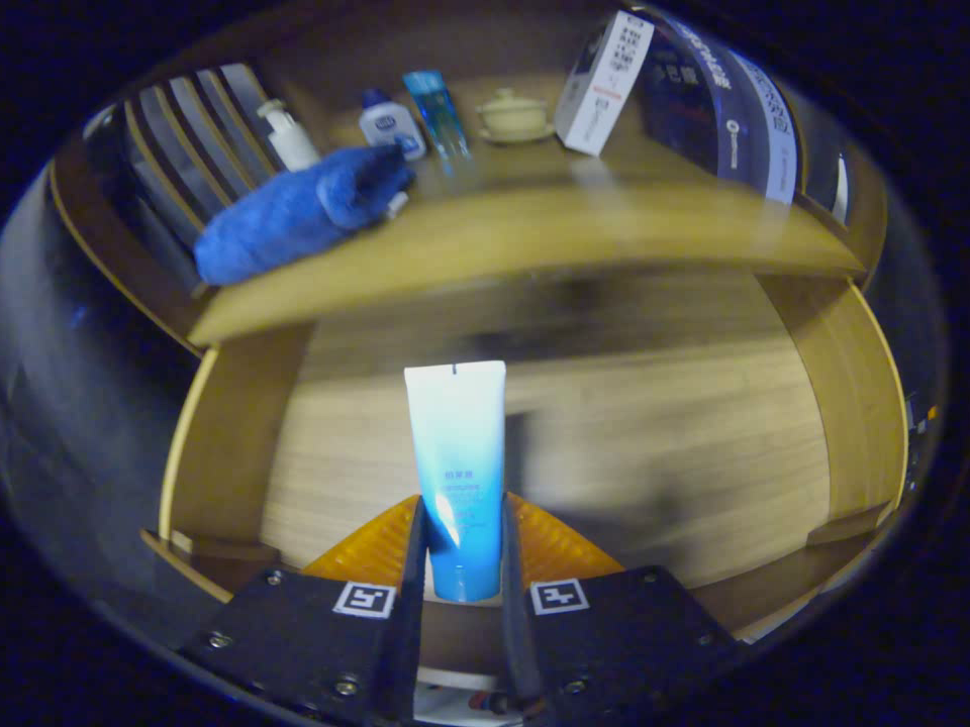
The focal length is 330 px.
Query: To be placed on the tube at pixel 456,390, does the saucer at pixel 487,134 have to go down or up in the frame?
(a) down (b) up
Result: (a) down
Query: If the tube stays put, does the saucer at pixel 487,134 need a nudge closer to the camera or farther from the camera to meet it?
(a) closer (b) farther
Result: (a) closer
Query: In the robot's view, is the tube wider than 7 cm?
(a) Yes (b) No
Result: (b) No
